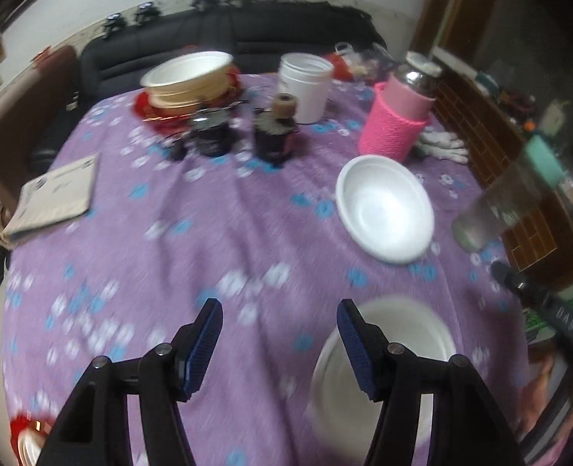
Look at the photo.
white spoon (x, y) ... not in view
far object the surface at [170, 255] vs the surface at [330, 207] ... the surface at [330, 207]
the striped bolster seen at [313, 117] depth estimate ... not in frame
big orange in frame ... no
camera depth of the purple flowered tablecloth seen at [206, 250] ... 10 inches
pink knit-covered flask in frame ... yes
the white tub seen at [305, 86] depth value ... 12 inches
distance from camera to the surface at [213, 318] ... 4 inches
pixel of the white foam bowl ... [385, 208]
